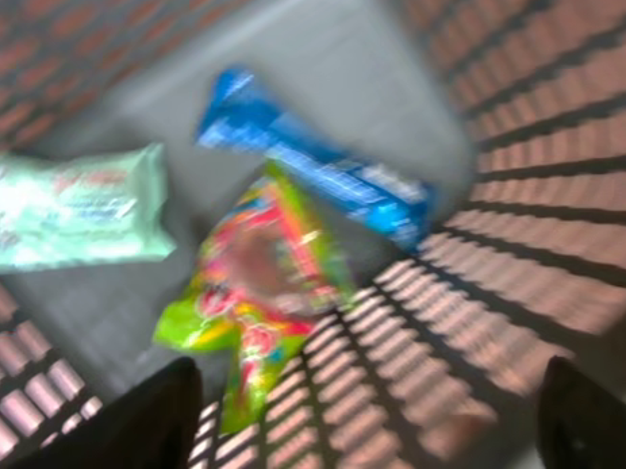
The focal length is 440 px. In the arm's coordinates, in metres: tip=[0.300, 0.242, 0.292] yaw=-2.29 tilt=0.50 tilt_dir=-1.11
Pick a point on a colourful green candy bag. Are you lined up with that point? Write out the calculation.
Colourful green candy bag: pixel (271, 280)
Spot straight below the gripper: (298, 273)
Error right in the image ≈ -0.019 m
Error up in the image ≈ -0.005 m
Image right, in the arm's axes = (cos(yaw), sin(yaw)) = (cos(-2.29), sin(-2.29)) = (-0.659, -0.752)
Image up, in the arm's axes = (-sin(yaw), cos(yaw)) = (0.752, -0.659)
Move = error right × image right + error up × image up = -0.019 × (-0.659, -0.752) + (-0.005) × (0.752, -0.659) = (0.009, 0.018) m
Target = tip + move = (0.300, 0.242) + (0.009, 0.018) = (0.309, 0.260) m
Distance to move = √(0.009² + 0.018²) = 0.02012 m
Lined up (within 0.02 m)? 0.02012 ≥ 0.02, so no
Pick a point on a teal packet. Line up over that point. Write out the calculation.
Teal packet: pixel (52, 214)
Spot straight below the gripper: (298, 273)
Error right in the image ≈ -0.170 m
Error up in the image ≈ 0.041 m
Image right, in the arm's axes = (cos(yaw), sin(yaw)) = (cos(-2.29), sin(-2.29)) = (-0.659, -0.752)
Image up, in the arm's axes = (-sin(yaw), cos(yaw)) = (0.752, -0.659)
Move = error right × image right + error up × image up = -0.170 × (-0.659, -0.752) + 0.041 × (0.752, -0.659) = (0.143, 0.101) m
Target = tip + move = (0.300, 0.242) + (0.143, 0.101) = (0.443, 0.343) m
Distance to move = √(0.143² + 0.101²) = 0.175 m
Lined up before the move (within 0.02 m)? 0.175 ≥ 0.02, so no
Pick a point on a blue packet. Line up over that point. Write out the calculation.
Blue packet: pixel (249, 125)
Spot straight below the gripper: (298, 273)
Error right in the image ≈ -0.037 m
Error up in the image ≈ 0.111 m
Image right, in the arm's axes = (cos(yaw), sin(yaw)) = (cos(-2.29), sin(-2.29)) = (-0.659, -0.752)
Image up, in the arm's axes = (-sin(yaw), cos(yaw)) = (0.752, -0.659)
Move = error right × image right + error up × image up = -0.037 × (-0.659, -0.752) + 0.111 × (0.752, -0.659) = (0.108, -0.045) m
Target = tip + move = (0.300, 0.242) + (0.108, -0.045) = (0.408, 0.197) m
Distance to move = √(0.108² + (-0.045)²) = 0.117 m
Lined up before the move (within 0.02 m)? 0.117 ≥ 0.02, so no
